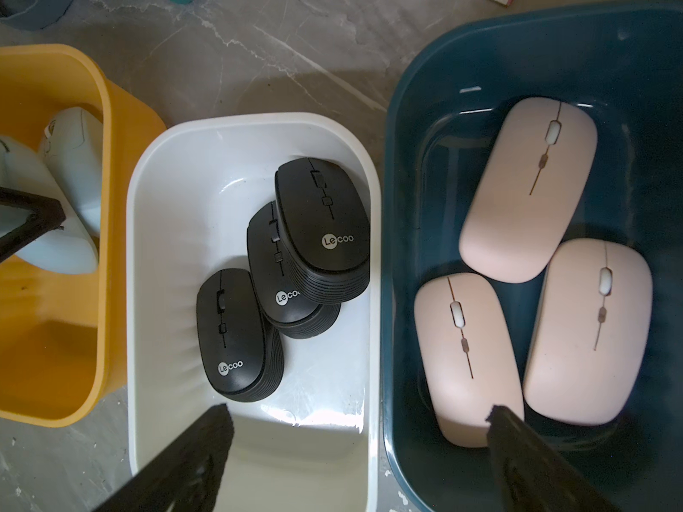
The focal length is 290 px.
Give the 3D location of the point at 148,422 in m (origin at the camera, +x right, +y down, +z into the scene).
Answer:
(-0.130, 0.105, 0.197)

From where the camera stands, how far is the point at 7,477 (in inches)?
11.97

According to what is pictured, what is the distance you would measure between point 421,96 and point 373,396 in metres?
0.16

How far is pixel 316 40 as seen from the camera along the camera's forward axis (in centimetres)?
22.7

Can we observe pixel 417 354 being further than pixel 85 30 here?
No

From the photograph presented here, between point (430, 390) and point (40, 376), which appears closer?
point (430, 390)

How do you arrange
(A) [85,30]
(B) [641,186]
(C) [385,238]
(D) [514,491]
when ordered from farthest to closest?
(A) [85,30], (B) [641,186], (C) [385,238], (D) [514,491]

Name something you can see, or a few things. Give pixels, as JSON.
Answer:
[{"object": "black mice", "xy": [284, 265]}]

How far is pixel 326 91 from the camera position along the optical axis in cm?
22.6

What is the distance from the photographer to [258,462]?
0.793 feet

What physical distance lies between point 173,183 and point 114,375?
0.13 m

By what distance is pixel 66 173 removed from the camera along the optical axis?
230mm

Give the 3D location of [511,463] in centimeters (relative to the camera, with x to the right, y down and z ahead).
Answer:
(4.7, 5.3, 7.8)

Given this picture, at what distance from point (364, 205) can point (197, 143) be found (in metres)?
0.12

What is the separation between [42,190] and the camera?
0.666ft

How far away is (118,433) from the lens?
0.901 ft

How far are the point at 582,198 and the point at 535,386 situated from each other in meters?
0.12

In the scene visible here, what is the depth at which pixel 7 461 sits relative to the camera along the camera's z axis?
0.30m
